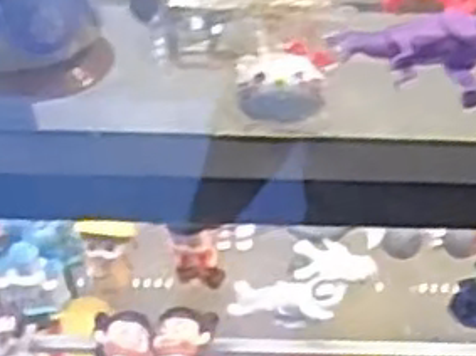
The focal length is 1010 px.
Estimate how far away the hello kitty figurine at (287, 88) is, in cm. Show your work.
Opposite edges: (234, 83), (325, 83)
Real size: about 4.5 cm
Apparent size = 325 - 234 = 91 px
Depth = focal length * real size / apparent size = 1010 * 4.5 / 91 = 49.9 cm
